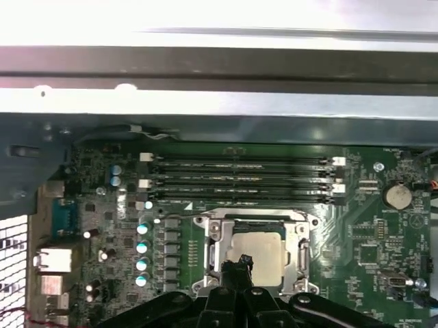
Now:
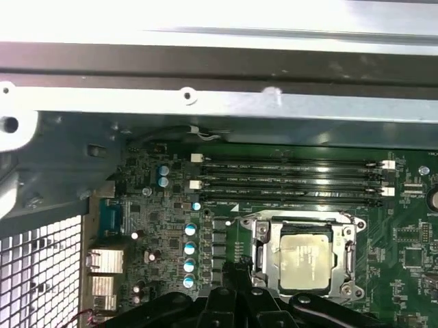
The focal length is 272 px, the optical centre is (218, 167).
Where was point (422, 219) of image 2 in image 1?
[377, 216]
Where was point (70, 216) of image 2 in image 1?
[12, 216]
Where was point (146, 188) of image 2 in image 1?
[100, 188]
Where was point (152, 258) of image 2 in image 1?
[105, 257]
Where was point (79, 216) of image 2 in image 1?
[24, 216]
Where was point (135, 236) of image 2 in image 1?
[88, 235]
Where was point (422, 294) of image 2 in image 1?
[378, 291]
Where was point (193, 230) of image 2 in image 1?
[145, 229]
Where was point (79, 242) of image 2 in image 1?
[25, 242]
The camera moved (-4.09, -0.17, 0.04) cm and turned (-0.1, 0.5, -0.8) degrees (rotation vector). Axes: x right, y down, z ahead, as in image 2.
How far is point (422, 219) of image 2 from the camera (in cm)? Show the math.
Match in image 1: (377, 216)
Lens distortion: small
Corrected for the turn = (377, 216) rotated by (0.1, -0.5, 0.8) degrees = (373, 217)
Disparity in x = 373 − 422 = -49 px
Pixels from centre = 373 − 218 = 155 px
Depth = (focal length × move right − pixels from centre × move ahead) ÷ disparity = (272 × (-4.09) − 155 × 0.04) ÷ (-49) = (-1112.48 − 6.2) ÷ (-49) = -1118.68 ÷ (-49) = 22.8 cm
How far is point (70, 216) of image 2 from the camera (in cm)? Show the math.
Match in image 1: (12, 216)
Lens distortion: small
Corrected for the turn = (12, 216) rotated by (0.1, -0.5, 0.8) degrees = (8, 213)
Disparity in x = 8 − 70 = -62 px
Pixels from centre = 8 − 218 = -210 px
Depth = (focal length × move right − pixels from centre × move ahead) ÷ disparity = (272 × (-4.09) − (-210) × 0.04) ÷ (-62) = (-1112.48 − (-8.4)) ÷ (-62) = -1104.08 ÷ (-62) = 17.8 cm
